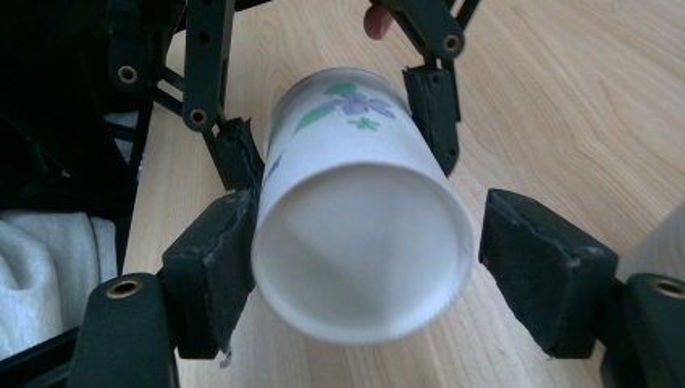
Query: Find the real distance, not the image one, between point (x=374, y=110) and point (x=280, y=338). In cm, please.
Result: 14.5cm
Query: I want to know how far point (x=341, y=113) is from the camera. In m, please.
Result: 0.085m
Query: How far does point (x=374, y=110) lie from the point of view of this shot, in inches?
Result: 3.4in
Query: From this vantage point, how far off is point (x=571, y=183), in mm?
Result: 203mm
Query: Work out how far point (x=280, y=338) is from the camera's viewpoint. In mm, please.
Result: 187mm
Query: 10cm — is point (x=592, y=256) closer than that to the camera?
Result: yes
